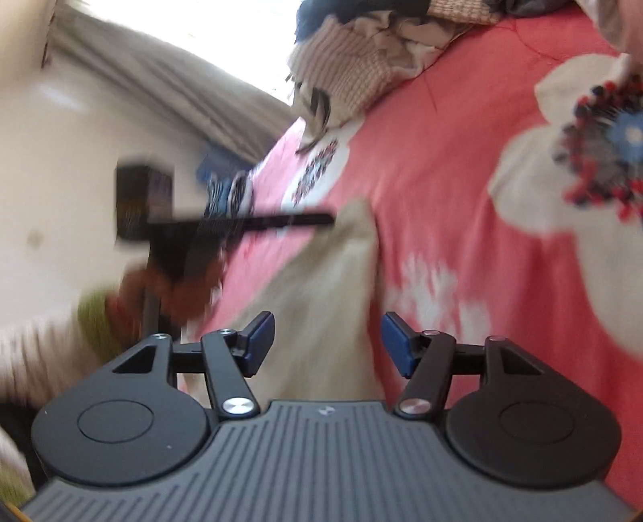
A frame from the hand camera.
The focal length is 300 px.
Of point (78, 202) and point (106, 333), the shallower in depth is point (106, 333).
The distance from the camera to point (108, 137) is 5.0 ft.
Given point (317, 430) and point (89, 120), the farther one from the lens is point (89, 120).
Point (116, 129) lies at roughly 5.2 ft from the camera.
